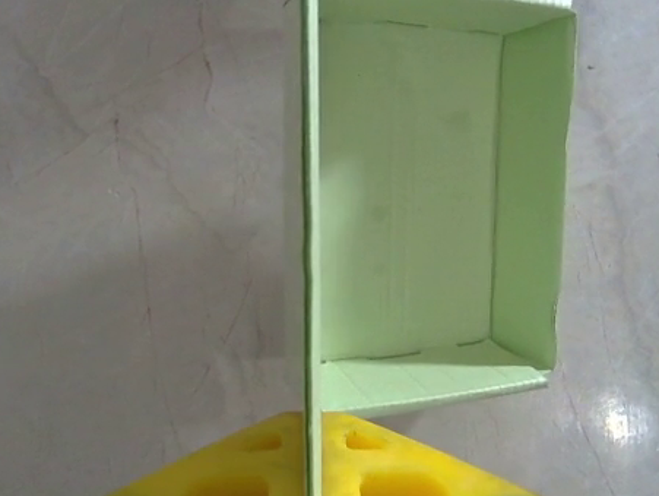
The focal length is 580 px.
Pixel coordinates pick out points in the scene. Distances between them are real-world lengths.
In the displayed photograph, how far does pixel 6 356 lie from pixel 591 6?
343 mm

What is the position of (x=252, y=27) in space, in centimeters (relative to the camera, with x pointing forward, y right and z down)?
(28.9, -4.0, -11.3)

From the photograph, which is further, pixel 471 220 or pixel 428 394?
pixel 471 220

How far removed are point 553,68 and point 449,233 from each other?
7.5 centimetres

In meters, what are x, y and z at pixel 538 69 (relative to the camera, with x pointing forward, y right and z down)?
(0.224, 0.082, -0.070)

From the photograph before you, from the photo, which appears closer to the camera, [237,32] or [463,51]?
[463,51]

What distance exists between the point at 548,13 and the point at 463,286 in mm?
110

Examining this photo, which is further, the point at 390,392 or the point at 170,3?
the point at 170,3

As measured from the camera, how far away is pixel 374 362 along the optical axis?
23.7 cm

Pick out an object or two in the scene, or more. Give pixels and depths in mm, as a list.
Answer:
- open box (434, 199): 233 mm

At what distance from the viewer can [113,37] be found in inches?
11.25

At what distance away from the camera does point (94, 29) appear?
0.286 metres

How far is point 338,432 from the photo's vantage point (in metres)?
0.083

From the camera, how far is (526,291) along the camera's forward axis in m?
0.241

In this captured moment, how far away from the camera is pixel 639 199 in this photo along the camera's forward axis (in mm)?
290

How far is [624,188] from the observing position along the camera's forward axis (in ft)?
0.952

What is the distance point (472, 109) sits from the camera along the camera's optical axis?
230 mm

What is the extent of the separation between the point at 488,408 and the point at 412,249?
9.7 centimetres
